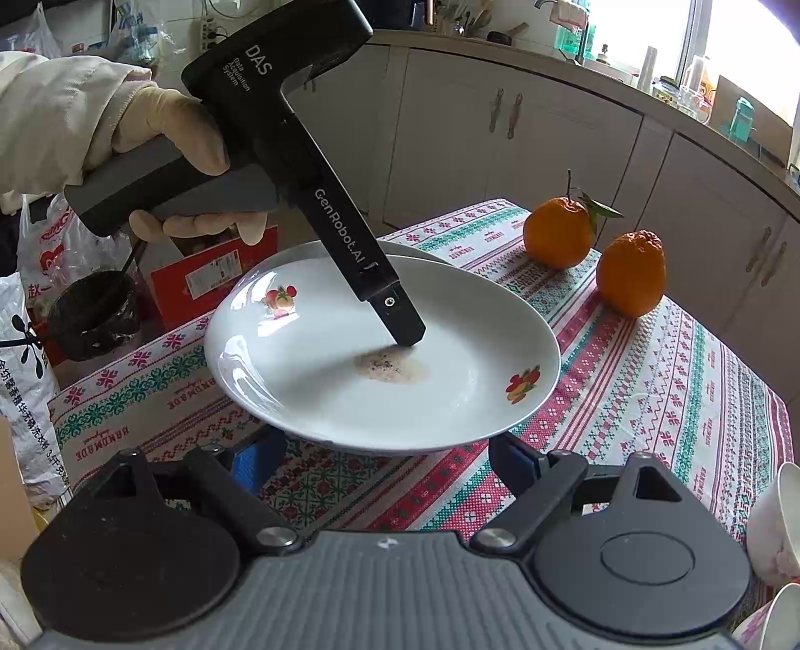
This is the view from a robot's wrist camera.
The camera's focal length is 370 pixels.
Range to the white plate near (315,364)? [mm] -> 175mm
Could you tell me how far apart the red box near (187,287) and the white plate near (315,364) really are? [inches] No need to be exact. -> 26in
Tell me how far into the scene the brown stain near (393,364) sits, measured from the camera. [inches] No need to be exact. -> 7in
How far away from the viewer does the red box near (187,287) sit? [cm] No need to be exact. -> 70cm
